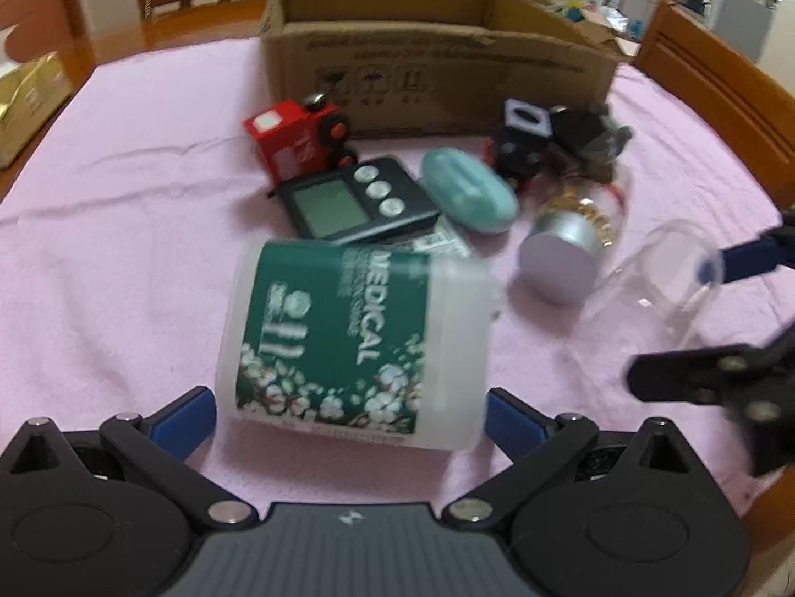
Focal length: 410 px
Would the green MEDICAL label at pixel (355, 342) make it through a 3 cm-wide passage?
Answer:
No.
